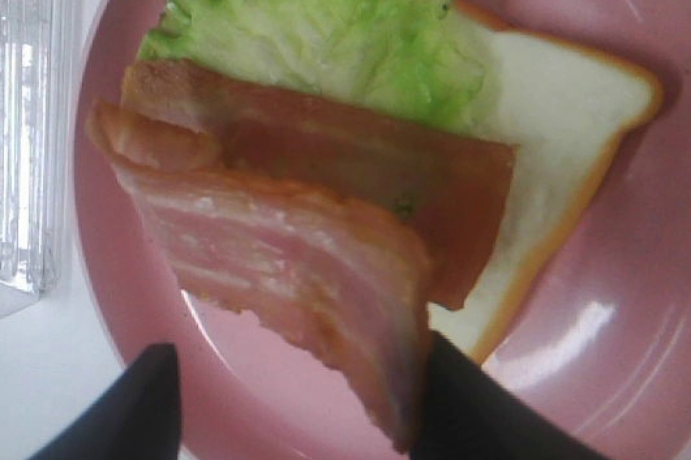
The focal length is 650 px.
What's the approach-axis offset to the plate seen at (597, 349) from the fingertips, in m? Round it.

Approx. 0.04 m

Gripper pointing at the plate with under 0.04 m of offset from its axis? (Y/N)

N

